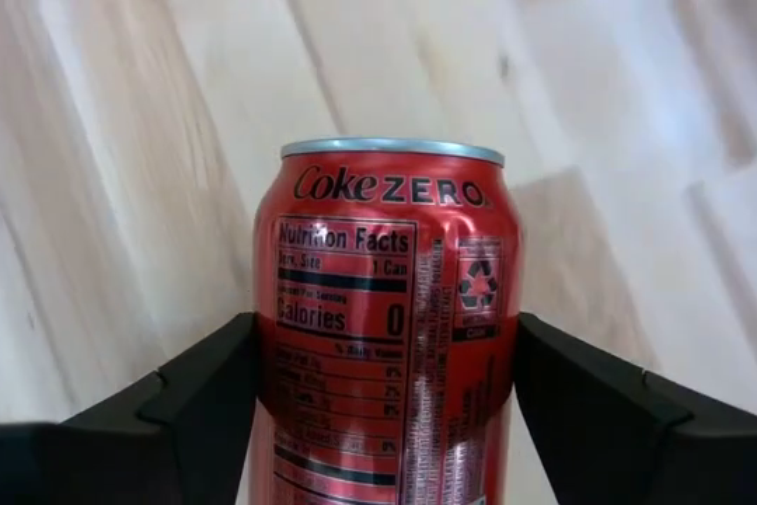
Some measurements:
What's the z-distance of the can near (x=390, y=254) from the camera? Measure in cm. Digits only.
8.0
